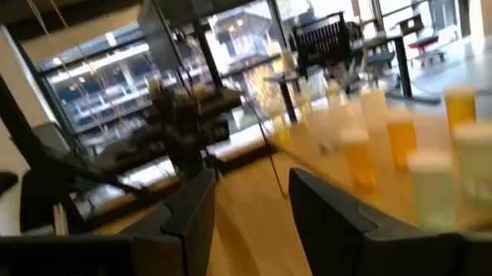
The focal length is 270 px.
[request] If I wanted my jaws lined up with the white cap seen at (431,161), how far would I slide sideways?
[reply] Right: 0.13 m.
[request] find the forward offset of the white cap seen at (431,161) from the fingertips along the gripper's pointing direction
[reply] ~0.07 m.
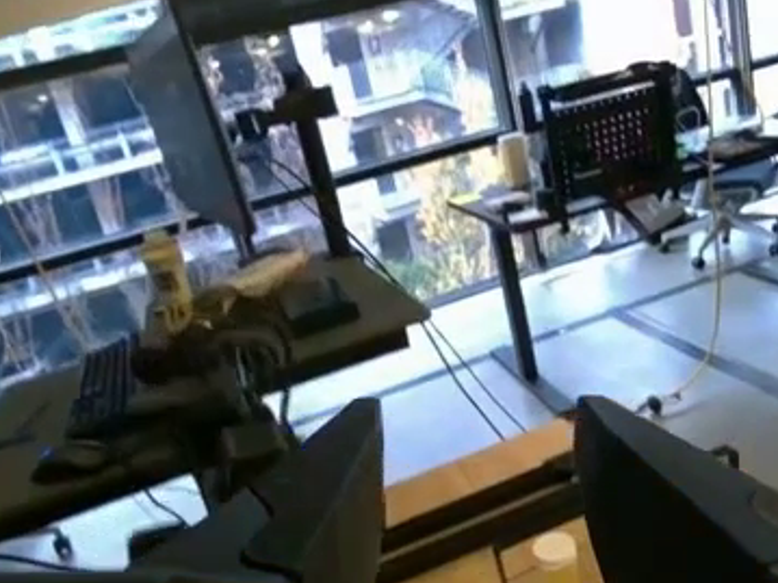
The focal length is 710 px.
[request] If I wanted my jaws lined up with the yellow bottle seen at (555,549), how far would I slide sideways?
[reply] Right: 0.07 m.
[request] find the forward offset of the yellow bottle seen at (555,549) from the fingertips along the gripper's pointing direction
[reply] ~0.25 m.
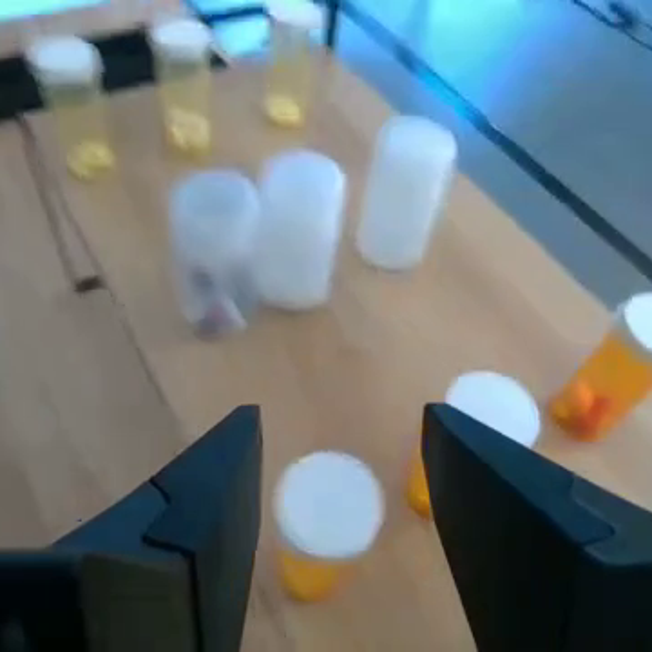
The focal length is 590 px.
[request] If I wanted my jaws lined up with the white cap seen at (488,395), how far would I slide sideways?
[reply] Right: 0.04 m.
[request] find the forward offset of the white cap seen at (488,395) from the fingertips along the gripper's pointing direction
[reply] ~0.05 m.
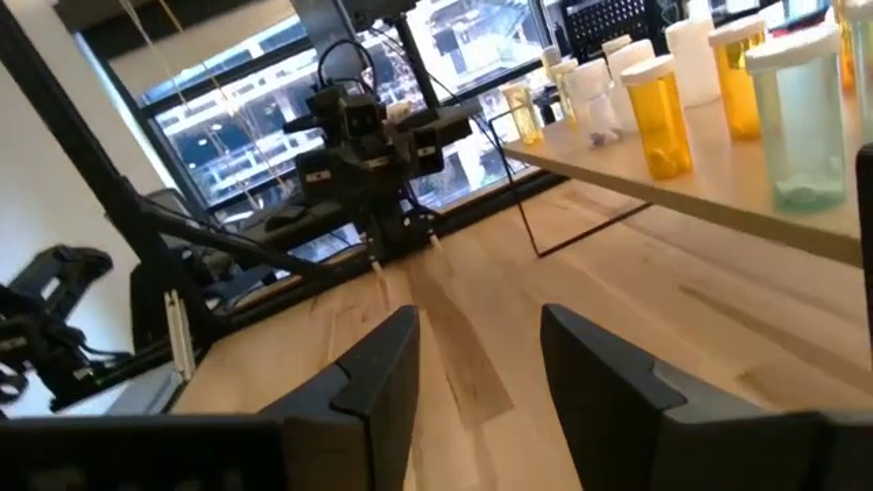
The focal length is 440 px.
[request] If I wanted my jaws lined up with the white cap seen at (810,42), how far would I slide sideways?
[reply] Right: 0.11 m.
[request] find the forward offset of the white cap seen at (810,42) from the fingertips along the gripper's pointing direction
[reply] ~0.07 m.
